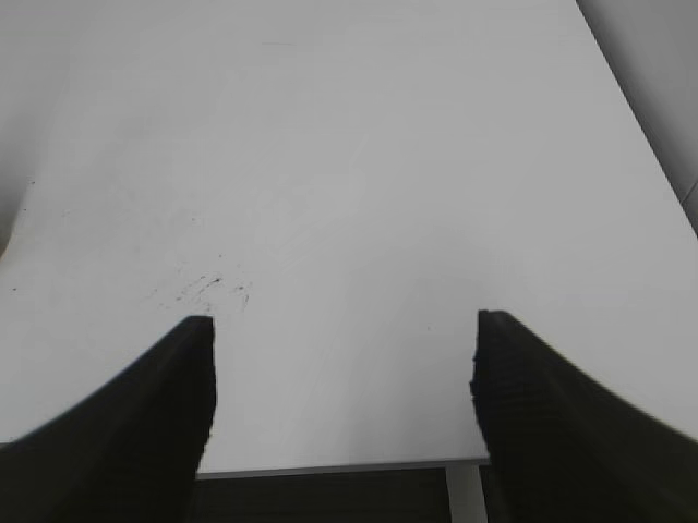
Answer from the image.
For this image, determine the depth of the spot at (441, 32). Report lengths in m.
about 0.564 m
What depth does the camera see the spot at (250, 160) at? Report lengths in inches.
about 18.7 in
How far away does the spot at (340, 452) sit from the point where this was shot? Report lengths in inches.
about 12.8 in
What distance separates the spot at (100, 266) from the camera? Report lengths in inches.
about 16.6 in
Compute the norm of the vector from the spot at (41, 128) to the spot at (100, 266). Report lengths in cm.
about 19.5 cm
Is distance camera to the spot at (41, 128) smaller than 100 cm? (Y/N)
Y
